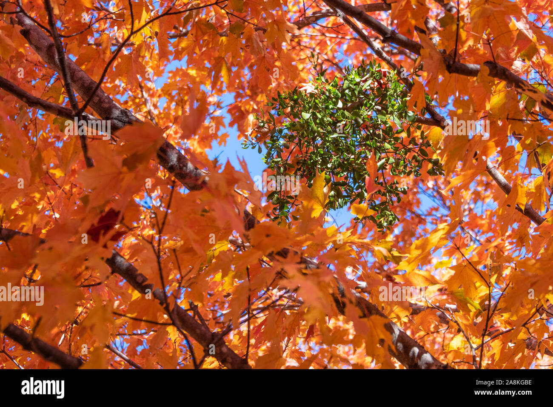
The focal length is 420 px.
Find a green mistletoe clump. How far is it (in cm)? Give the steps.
Pixel: (346, 140)
Opposite edges: (246, 141), (431, 150)
Size in pixels = √((431 − 246)² + (150 − 141)²) = 185 px
Actual size ≈ 45.0 cm
Depth = focal length × actual size ÷ size in pixels = 420 × 45.0 ÷ 185 = 102.2 cm
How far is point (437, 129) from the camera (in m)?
1.160
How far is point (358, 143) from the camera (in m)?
1.019
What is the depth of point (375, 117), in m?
1.012
